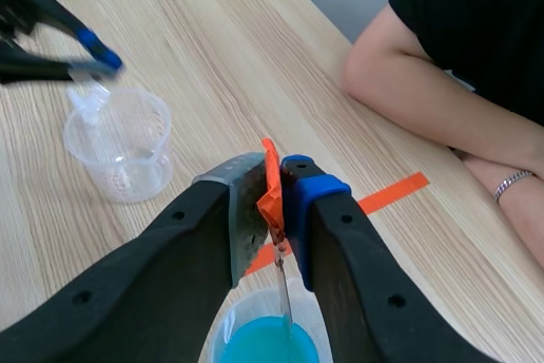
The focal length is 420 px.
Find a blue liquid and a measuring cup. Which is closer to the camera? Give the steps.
Blue liquid: at (259, 355), depth ≈ 34.5 cm
Measuring cup: at (116, 130), depth ≈ 43.0 cm
Compare the depths: 34.5 < 43.0
Closer to the camera: blue liquid
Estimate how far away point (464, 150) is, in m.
0.518
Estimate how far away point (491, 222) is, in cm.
48.5
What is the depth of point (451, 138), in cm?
51.3
